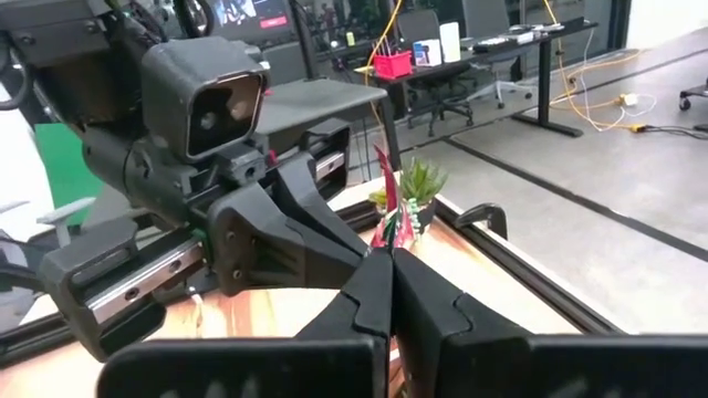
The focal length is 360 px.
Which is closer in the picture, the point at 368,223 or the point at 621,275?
the point at 368,223

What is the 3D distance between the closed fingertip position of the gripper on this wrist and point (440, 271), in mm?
420

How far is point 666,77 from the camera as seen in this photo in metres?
3.43

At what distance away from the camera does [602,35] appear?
4465mm

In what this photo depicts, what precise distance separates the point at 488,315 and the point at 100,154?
0.791ft

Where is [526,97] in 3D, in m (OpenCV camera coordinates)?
(1.746, -1.091, 3.780)

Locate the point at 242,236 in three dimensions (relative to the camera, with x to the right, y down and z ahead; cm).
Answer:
(-5.8, 1.7, 17.4)

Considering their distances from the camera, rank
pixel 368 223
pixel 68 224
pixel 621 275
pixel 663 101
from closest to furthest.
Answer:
pixel 368 223, pixel 621 275, pixel 68 224, pixel 663 101

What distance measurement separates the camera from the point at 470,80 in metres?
3.79

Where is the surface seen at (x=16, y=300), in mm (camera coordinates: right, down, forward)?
(-1364, 394, 1394)

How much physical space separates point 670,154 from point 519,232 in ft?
4.22

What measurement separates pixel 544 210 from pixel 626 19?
12.759 feet

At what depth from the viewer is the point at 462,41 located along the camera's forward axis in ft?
10.14

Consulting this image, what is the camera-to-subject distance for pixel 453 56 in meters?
2.29

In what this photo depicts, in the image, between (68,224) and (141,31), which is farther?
(68,224)

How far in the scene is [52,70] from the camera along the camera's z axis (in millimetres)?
174

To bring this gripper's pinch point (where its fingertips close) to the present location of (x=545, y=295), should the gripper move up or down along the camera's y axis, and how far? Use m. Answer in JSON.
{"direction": "down", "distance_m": 0.096}

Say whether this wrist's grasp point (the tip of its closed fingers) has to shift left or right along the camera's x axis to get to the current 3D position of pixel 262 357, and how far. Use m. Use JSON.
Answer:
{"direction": "left", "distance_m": 0.020}

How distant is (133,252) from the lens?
14.4cm

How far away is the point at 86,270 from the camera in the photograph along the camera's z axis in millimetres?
130

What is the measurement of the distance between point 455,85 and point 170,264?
3723 millimetres

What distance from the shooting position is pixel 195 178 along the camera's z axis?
18.1cm

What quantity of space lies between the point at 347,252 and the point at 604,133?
3221 mm

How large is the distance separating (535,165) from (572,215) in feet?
2.16

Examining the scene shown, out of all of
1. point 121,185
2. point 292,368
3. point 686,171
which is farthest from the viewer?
point 686,171

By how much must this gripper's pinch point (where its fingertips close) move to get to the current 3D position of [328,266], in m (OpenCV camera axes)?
(-0.027, 0.013, 0.060)

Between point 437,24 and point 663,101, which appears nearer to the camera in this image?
point 437,24
